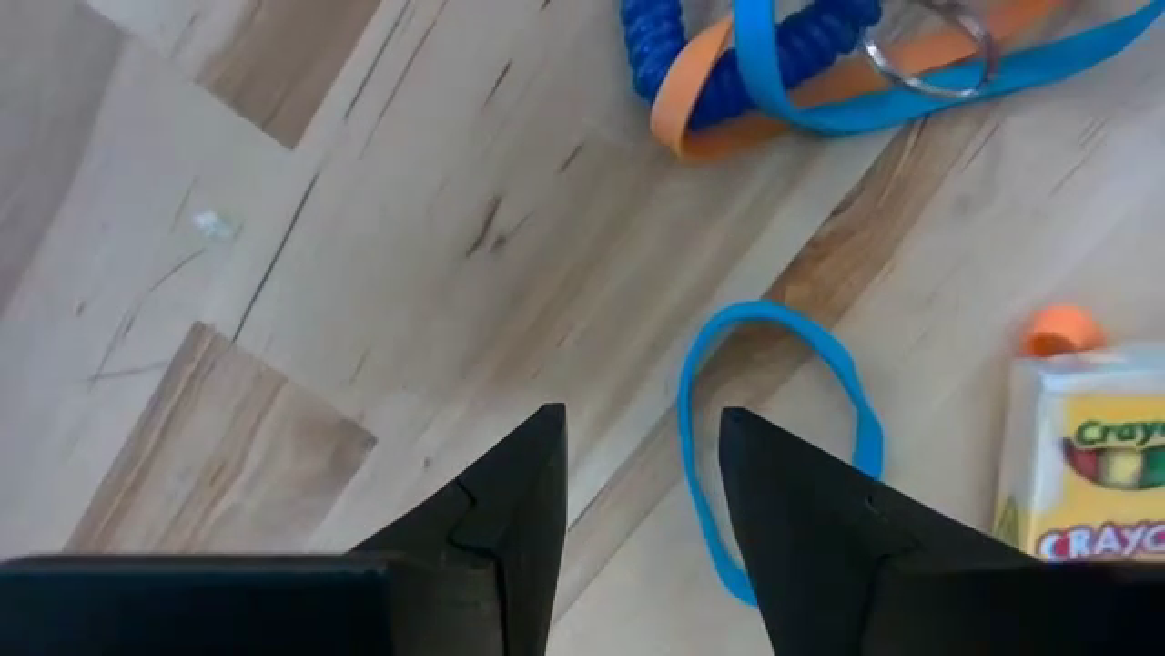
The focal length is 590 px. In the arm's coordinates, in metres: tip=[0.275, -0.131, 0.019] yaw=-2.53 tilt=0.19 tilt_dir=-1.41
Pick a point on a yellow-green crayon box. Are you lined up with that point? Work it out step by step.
Yellow-green crayon box: pixel (1082, 463)
Going straight down, the gripper lands at: (630, 414)
Error right in the picture ≈ 0.078 m
Error up in the picture ≈ -0.005 m
Picture right, in the arm's axes = (cos(yaw), sin(yaw)) = (cos(-2.53), sin(-2.53)) = (-0.819, -0.574)
Picture up, in the arm's axes = (-sin(yaw), cos(yaw)) = (0.574, -0.819)
Move = error right × picture right + error up × picture up = 0.078 × (-0.819, -0.574) + (-0.005) × (0.574, -0.819) = (-0.067, -0.041) m
Target = tip + move = (0.275, -0.131) + (-0.067, -0.041) = (0.208, -0.172) m
Length of the move = √((-0.067)² + (-0.041)²) = 0.079 m
Lined up (within 0.02 m)? 0.079 ≥ 0.02, so no
